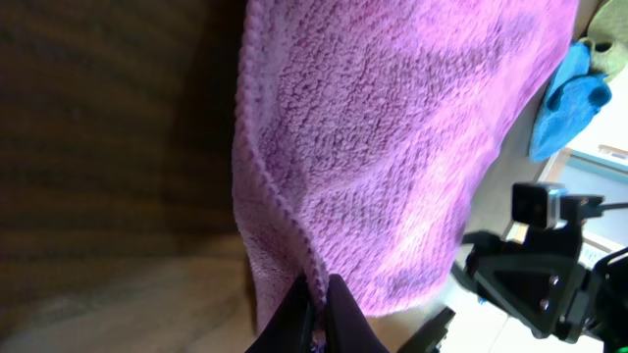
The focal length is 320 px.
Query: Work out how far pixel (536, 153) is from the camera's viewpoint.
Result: Estimated at 531 millimetres.
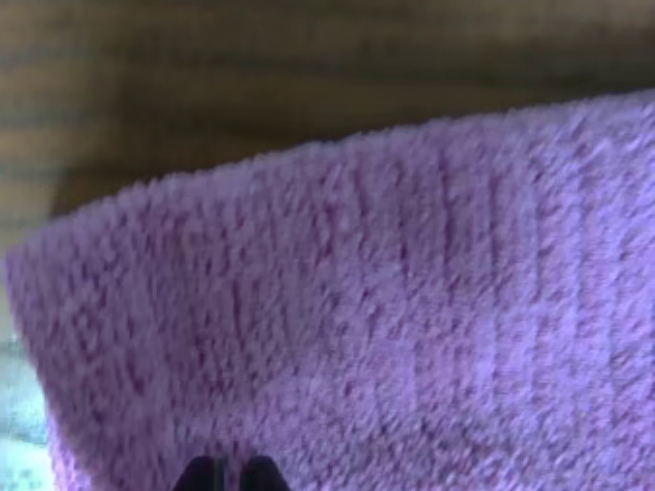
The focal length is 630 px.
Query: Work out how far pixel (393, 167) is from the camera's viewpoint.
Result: Estimated at 111 millimetres.
